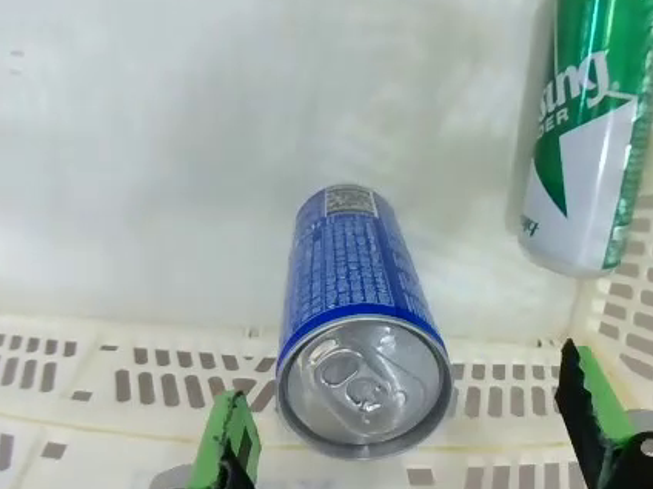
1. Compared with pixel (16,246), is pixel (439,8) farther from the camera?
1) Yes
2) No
2
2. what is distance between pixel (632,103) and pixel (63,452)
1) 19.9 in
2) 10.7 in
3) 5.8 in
2
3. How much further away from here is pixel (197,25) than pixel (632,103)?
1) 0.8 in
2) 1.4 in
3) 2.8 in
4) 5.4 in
2
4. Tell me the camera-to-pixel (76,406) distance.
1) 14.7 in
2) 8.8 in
2
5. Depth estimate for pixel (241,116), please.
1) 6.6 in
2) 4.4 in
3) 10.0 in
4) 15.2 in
3
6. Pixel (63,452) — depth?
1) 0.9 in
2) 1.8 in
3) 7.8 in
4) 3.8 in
3
